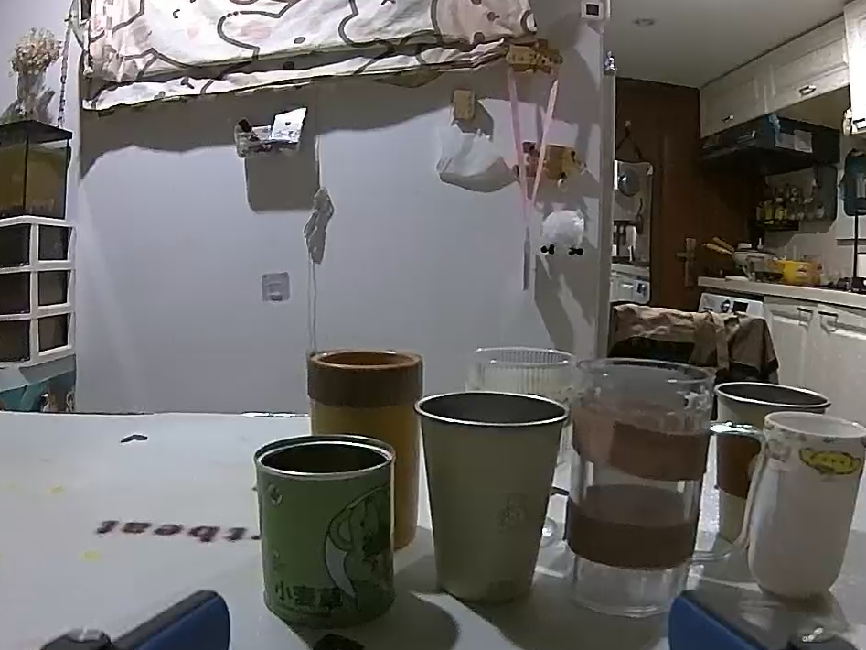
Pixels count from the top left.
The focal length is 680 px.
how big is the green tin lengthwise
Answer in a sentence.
The actual length of the green tin is close to 0.100 m.
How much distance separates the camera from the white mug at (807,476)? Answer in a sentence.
The camera sees the white mug at (807,476) at a depth of 0.325 m.
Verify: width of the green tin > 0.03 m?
yes
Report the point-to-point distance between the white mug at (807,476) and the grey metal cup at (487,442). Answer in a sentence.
The distance from the white mug at (807,476) to the grey metal cup at (487,442) is 0.172 m.
